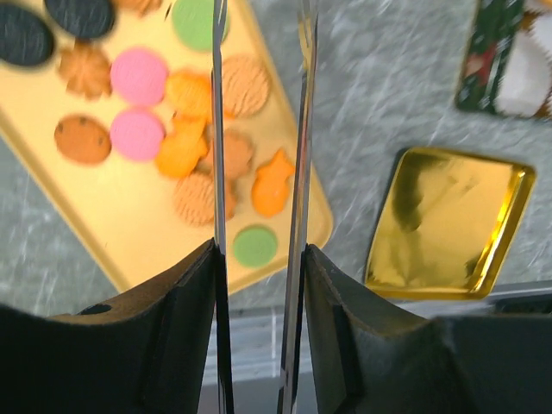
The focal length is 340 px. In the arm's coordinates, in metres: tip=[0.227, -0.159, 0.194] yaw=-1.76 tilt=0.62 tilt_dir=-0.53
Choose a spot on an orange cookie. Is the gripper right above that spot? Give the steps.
Orange cookie: at (246, 81)
Where the gripper would land: (227, 174)
Offset right in the image ≈ 0.018 m
Offset up in the image ≈ 0.079 m
Image right, in the arm's axes = (cos(yaw), sin(yaw)) = (cos(-1.76), sin(-1.76)) = (-0.188, -0.982)
Image up, in the arm's axes = (-sin(yaw), cos(yaw)) = (0.982, -0.188)
Move = offset right × image right + offset up × image up = 0.018 × (-0.188, -0.982) + 0.079 × (0.982, -0.188) = (0.074, -0.033) m
Target = tip + move = (0.227, -0.159) + (0.074, -0.033) = (0.301, -0.192) m
Length of the move = √(0.074² + (-0.033)²) = 0.081 m
Lined up (within 0.02 m)? 0.081 ≥ 0.02, so no
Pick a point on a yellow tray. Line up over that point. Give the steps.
Yellow tray: at (114, 203)
Where the gripper would land: (227, 174)
Offset right in the image ≈ -0.103 m
Offset up in the image ≈ -0.026 m
Image right, in the arm's axes = (cos(yaw), sin(yaw)) = (cos(-1.76), sin(-1.76)) = (-0.188, -0.982)
Image up, in the arm's axes = (-sin(yaw), cos(yaw)) = (0.982, -0.188)
Move = offset right × image right + offset up × image up = -0.103 × (-0.188, -0.982) + (-0.026) × (0.982, -0.188) = (-0.006, 0.106) m
Target = tip + move = (0.227, -0.159) + (-0.006, 0.106) = (0.221, -0.053) m
Length of the move = √((-0.006)² + 0.106²) = 0.106 m
Lined up to begin with (within 0.02 m)? 0.106 ≥ 0.02, so no
